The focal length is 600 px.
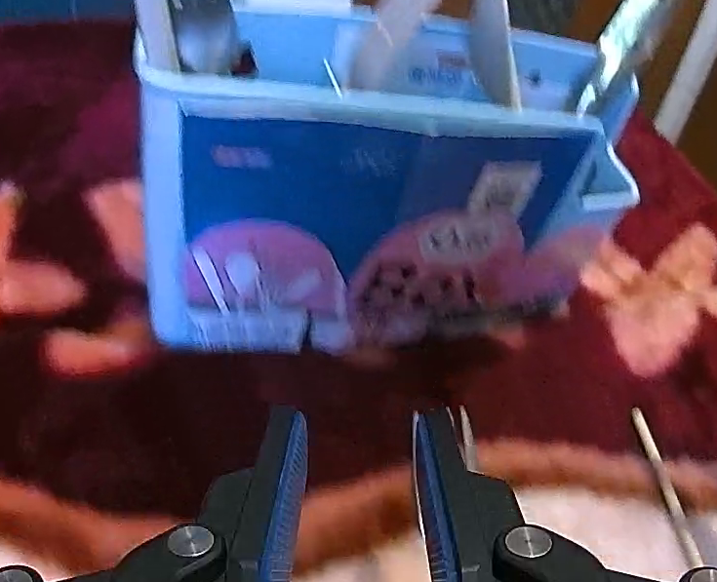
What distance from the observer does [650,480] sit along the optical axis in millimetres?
211

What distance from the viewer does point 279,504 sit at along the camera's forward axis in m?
0.092

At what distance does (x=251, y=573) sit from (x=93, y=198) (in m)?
0.239

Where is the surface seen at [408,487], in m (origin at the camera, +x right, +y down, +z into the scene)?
(0.016, 0.066, 0.195)

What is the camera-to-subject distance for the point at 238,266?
0.190 meters

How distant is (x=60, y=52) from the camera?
1.205ft

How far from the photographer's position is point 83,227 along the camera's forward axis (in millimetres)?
256

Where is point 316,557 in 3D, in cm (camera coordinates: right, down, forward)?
(-1.3, 8.2, 17.2)

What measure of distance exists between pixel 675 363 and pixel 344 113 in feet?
0.673

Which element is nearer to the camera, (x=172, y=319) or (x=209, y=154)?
(x=209, y=154)

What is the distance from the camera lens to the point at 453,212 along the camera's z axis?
183mm

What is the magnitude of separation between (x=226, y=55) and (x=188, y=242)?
70 mm

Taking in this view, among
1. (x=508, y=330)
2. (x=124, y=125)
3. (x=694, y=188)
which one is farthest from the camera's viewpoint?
(x=694, y=188)

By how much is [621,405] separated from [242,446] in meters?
0.156

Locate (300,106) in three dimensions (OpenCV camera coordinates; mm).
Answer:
(-15, -46, 147)

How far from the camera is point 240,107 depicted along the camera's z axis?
14.5 cm

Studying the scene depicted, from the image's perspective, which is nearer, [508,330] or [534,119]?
[534,119]

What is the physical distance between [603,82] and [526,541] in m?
0.211

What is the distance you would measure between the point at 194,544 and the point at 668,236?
0.355m

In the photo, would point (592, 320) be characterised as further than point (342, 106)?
Yes

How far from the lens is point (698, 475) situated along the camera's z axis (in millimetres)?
215

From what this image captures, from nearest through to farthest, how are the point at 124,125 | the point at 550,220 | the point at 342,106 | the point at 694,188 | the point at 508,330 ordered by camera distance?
the point at 342,106 < the point at 550,220 < the point at 508,330 < the point at 124,125 < the point at 694,188

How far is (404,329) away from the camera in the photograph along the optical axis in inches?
9.25
